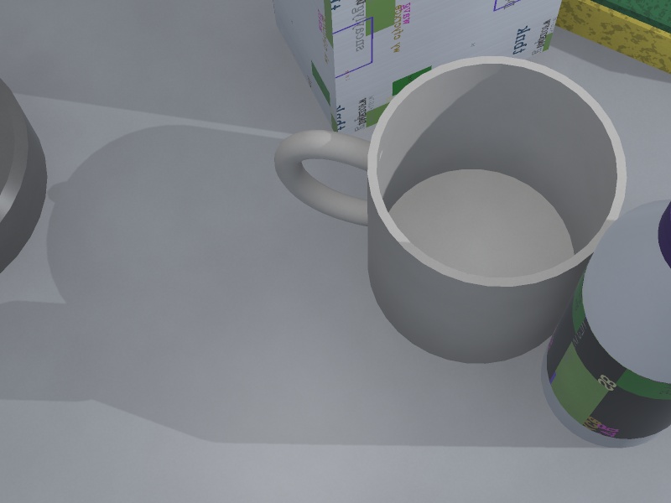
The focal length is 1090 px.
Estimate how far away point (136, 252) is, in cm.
43.7
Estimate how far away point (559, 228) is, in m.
0.43
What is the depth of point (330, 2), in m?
0.36
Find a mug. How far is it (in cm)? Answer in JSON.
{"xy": [475, 202], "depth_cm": 43.7}
